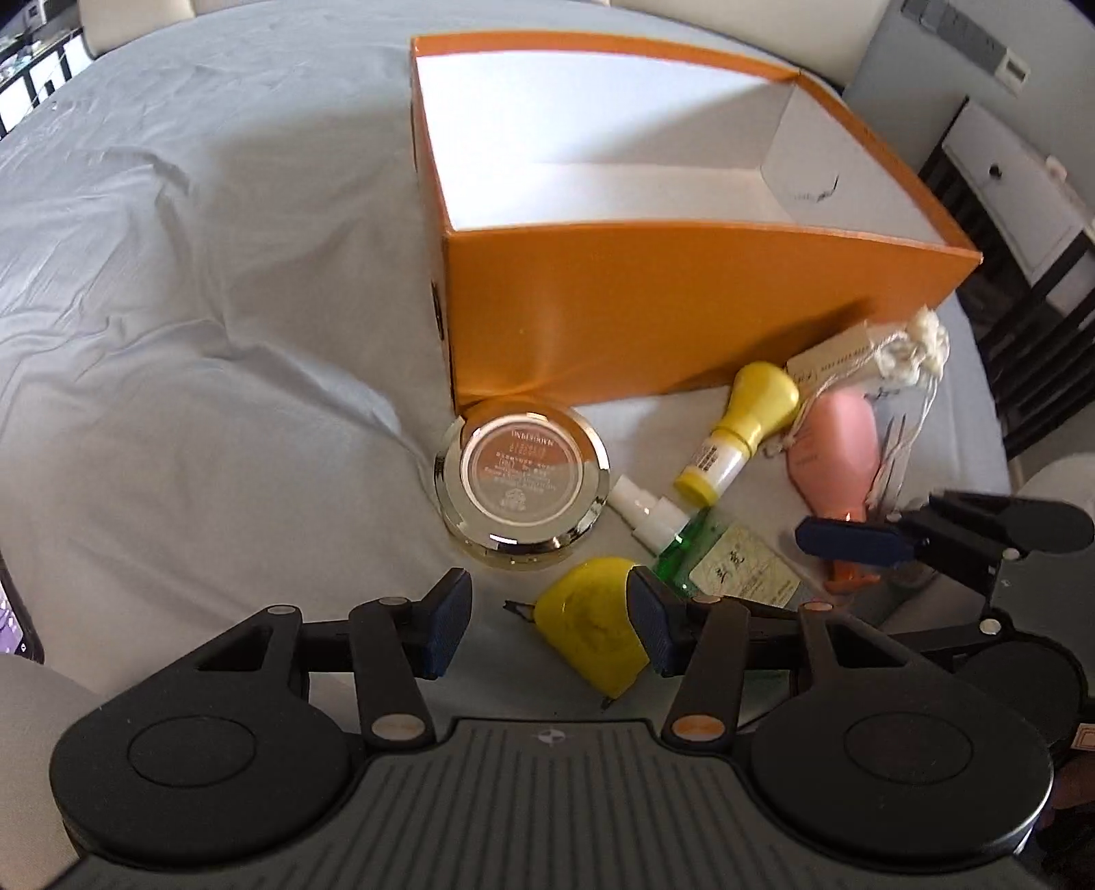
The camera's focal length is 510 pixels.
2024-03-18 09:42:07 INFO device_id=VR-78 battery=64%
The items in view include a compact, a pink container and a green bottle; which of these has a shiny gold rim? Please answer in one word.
Compact
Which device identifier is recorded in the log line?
The identifier is VR-78.
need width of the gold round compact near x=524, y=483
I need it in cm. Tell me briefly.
Something like 7.3 centimeters.
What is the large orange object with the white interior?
It is an empty open box.
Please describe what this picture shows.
The picture shows a black gripper above a grey sheet, with an open orange box and several small items, including a round gold compact, a pink container and a green bottle with a white cap.
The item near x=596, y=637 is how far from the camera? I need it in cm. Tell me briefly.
19.3 centimeters or so.
